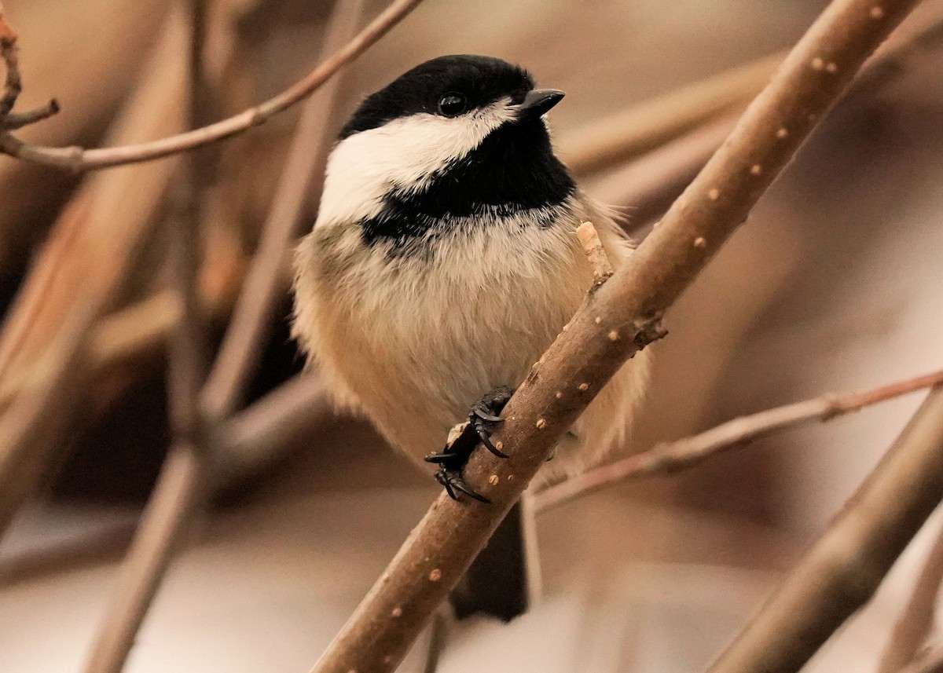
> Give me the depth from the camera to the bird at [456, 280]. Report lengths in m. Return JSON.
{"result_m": 0.244}
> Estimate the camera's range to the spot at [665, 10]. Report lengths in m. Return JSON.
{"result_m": 0.309}
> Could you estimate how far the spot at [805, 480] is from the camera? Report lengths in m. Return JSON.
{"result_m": 0.326}
